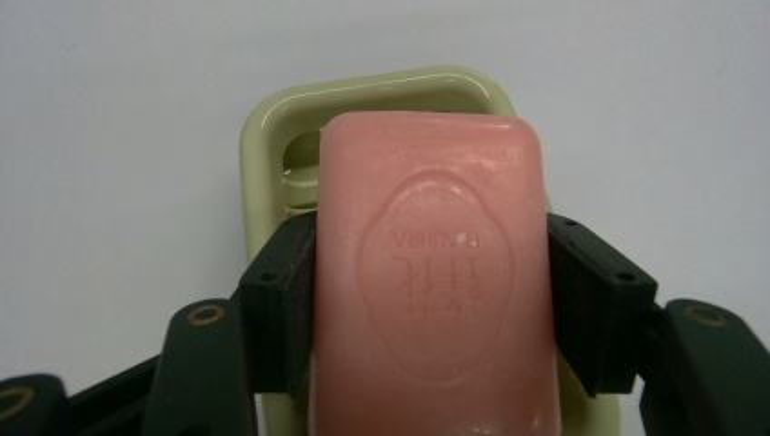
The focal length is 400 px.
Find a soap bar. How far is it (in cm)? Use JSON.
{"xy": [434, 360], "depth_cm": 7.6}
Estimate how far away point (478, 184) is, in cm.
8.3
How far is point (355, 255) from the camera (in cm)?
7.9
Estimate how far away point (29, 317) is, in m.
0.127
